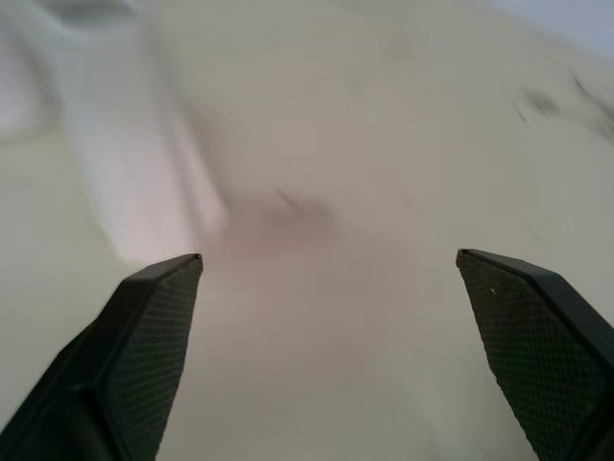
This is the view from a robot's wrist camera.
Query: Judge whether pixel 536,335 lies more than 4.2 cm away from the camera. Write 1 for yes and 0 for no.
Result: 1
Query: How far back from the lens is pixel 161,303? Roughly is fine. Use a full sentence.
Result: Pixel 161,303 sits 7 cm from the camera.
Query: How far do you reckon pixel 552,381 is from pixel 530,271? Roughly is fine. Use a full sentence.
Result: Pixel 552,381 and pixel 530,271 sit about 2 cm from each other.
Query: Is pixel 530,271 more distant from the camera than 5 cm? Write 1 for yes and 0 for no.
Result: 1
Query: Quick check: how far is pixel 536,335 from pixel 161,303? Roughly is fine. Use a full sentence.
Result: Measured in 3D, the distance from pixel 536,335 to pixel 161,303 is 7 cm.
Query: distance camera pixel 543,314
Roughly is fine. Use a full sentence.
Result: The range from the camera to pixel 543,314 is 7 cm.
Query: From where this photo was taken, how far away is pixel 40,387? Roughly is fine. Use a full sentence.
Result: Measured from the camera, pixel 40,387 is 6 cm away.
